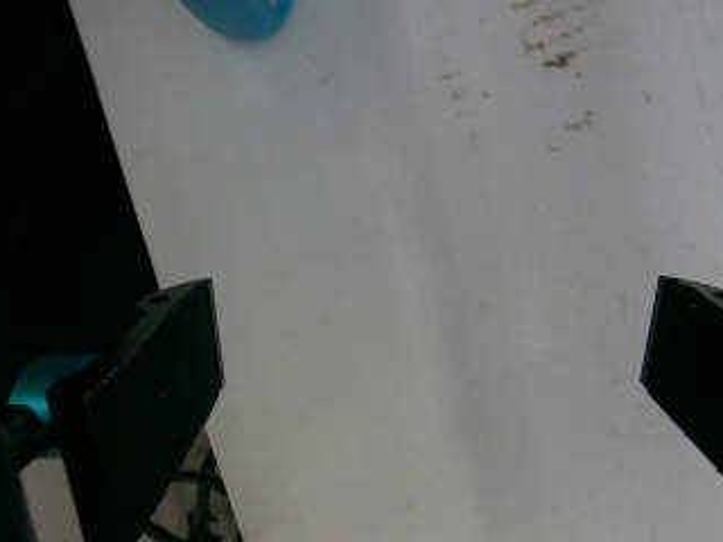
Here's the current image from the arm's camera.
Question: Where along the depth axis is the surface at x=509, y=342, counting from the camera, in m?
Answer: About 0.257 m

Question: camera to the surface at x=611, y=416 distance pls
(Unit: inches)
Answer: About 10.0 in

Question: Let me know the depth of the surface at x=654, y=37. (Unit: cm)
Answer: About 23.6 cm

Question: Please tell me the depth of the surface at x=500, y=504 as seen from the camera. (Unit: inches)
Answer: About 10.4 in

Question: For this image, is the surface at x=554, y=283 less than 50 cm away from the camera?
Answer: Yes

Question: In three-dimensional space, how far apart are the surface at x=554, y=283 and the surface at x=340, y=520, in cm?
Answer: About 17.6 cm

